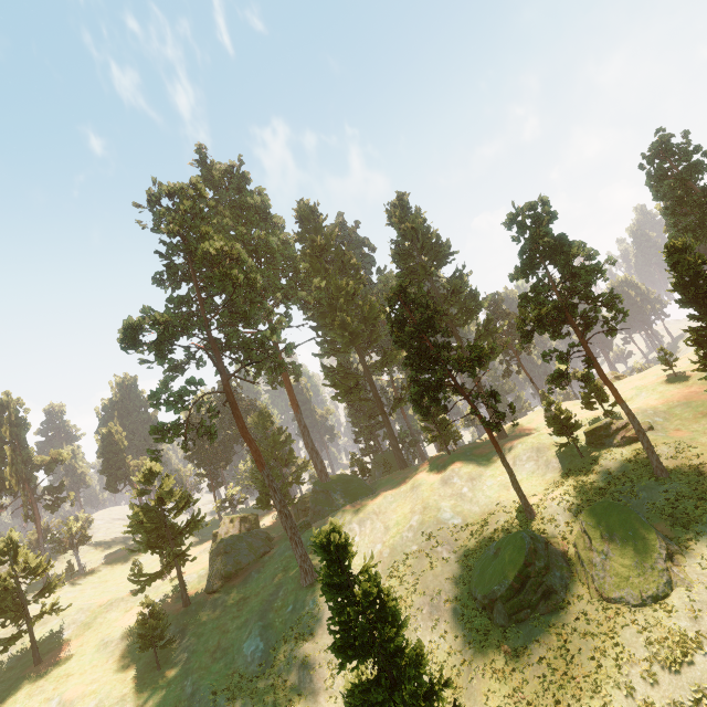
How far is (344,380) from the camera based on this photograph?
5966 cm

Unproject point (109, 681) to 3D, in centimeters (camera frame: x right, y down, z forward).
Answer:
(-2220, 2985, 3222)

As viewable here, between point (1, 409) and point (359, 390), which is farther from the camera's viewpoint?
point (1, 409)

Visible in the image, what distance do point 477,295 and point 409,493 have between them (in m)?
28.7

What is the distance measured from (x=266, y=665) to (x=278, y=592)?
7.01 metres

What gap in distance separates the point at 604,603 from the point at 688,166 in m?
41.2

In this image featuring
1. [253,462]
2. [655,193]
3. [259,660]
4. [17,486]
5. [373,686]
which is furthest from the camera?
[17,486]

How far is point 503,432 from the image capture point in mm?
48938

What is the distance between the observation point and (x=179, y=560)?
37.6m

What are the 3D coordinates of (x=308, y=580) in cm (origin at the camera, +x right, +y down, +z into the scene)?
(-446, 2262, 3522)

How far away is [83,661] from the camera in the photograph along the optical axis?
35.7 metres

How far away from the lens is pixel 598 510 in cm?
2436

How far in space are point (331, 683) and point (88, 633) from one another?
1252 inches

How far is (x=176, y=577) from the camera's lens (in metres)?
47.4

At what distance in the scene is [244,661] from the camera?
30391 millimetres

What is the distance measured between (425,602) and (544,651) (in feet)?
31.9

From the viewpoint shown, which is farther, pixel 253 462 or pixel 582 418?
pixel 253 462

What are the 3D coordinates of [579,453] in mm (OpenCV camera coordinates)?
(21389, 9465, 33469)

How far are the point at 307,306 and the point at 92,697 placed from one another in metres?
50.2

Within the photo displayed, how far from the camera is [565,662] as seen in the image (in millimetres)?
20734

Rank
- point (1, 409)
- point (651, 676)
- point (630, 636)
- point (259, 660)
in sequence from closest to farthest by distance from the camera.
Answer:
point (651, 676)
point (630, 636)
point (259, 660)
point (1, 409)

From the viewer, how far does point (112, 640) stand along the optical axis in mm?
37312

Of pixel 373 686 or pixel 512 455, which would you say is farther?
pixel 512 455
